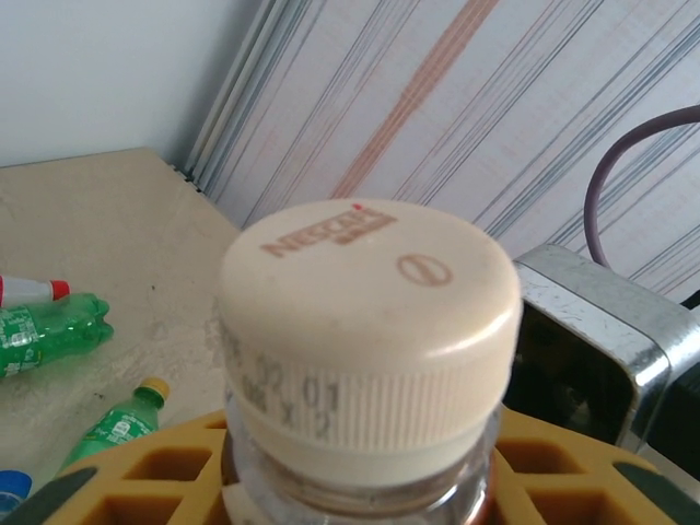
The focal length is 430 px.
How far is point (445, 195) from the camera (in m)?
0.661
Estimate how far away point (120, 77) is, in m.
0.608
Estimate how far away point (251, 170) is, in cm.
77.9
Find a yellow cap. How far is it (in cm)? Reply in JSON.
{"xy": [154, 383], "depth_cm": 42.4}
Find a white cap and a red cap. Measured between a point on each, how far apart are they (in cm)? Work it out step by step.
White cap: pixel (370, 312), depth ≈ 4.8 cm
Red cap: pixel (61, 289), depth ≈ 45.0 cm
Difference across the image ≈ 30.6 cm
Depth difference = 45.0 - 4.8 = 40.2 cm
Distance = √(difference across the image² + depth difference²) = √(30.6² + 40.2²) = 50.5 cm
